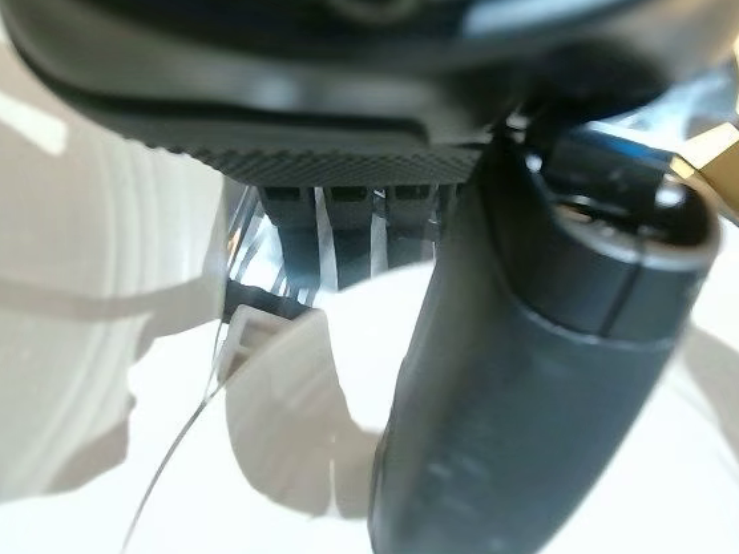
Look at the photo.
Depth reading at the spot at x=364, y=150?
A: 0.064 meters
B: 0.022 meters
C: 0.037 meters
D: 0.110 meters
A: 0.064 meters

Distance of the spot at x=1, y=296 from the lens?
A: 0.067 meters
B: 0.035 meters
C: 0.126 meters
C: 0.126 meters

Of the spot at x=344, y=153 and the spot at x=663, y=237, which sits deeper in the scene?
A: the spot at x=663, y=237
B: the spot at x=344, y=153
B: the spot at x=344, y=153

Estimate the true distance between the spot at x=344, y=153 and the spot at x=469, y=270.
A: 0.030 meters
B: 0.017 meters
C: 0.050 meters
A: 0.030 meters

